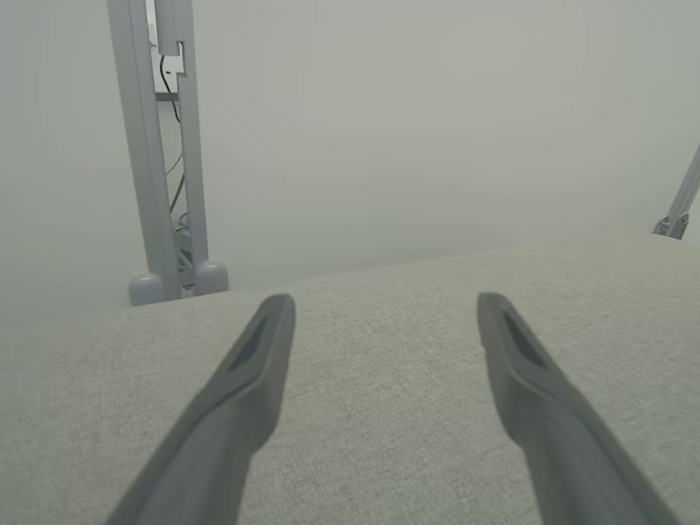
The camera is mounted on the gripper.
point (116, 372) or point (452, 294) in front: point (116, 372)
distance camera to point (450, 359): 27 cm
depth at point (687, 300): 36 cm
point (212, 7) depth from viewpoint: 48 cm
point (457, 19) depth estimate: 58 cm
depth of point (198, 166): 56 cm
